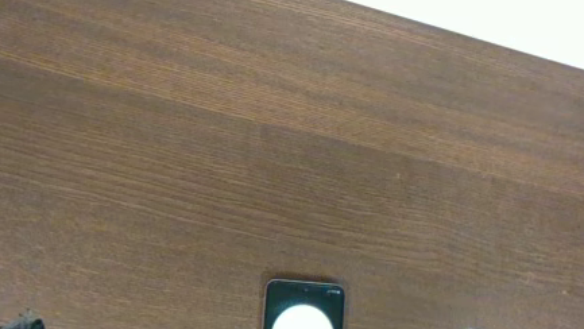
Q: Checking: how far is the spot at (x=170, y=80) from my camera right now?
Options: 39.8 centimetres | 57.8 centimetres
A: 39.8 centimetres
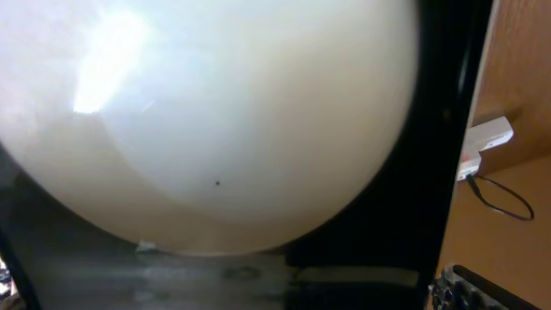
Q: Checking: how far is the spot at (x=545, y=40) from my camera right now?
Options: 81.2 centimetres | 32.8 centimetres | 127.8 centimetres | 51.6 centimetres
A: 32.8 centimetres
